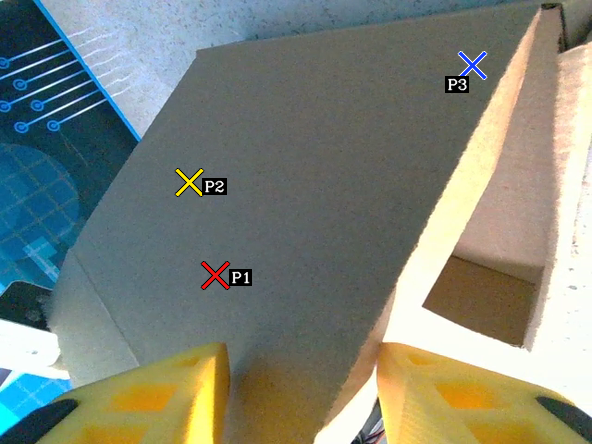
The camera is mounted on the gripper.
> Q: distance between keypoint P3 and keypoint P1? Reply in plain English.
The distance from keypoint P3 to keypoint P1 is 9.6 cm.
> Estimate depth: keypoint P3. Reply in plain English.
Keypoint P3 appears at a camera distance of 9.1 cm.
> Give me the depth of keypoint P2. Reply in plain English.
The range from the camera to keypoint P2 is 15.4 cm.
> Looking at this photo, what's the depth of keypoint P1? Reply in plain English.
Keypoint P1 appears at a camera distance of 11.9 cm.
